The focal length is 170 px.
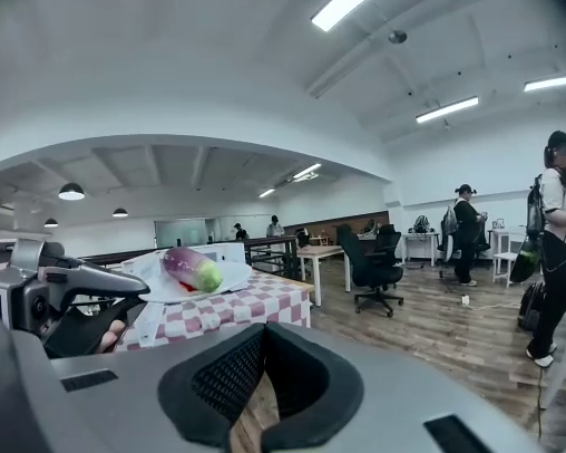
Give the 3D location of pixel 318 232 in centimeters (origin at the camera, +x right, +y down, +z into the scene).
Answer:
(122.1, 20.5, 583.5)

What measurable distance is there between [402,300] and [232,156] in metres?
5.299

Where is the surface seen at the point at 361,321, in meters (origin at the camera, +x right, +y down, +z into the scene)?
(0.901, 1.045, 1.647)

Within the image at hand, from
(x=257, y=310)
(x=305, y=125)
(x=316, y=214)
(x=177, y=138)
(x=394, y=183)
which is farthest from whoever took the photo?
(x=316, y=214)

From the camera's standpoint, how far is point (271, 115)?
218.2cm

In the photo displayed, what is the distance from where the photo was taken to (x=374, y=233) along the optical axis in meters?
4.467

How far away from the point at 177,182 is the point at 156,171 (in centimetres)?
116.4

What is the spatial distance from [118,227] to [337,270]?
7.185 metres

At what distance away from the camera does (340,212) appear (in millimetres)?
5353

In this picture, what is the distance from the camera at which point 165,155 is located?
406.9 centimetres

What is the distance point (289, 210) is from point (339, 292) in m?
4.191

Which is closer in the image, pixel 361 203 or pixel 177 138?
pixel 177 138

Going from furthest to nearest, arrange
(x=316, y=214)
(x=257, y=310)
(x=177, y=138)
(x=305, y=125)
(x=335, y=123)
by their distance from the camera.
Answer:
(x=316, y=214) > (x=335, y=123) > (x=305, y=125) > (x=177, y=138) > (x=257, y=310)

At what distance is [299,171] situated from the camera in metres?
5.443

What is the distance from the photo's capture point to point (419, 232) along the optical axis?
3434mm

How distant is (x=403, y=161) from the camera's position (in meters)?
3.879

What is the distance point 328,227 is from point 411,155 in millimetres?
3197

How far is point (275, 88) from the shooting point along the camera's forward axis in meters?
2.303

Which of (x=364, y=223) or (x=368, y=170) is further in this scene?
(x=364, y=223)

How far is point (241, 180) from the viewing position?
638.5cm

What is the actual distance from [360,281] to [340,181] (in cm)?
409.9

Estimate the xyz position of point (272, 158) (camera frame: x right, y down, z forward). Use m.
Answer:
(-0.310, -2.125, 5.151)

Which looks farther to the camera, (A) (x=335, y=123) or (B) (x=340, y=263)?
(B) (x=340, y=263)
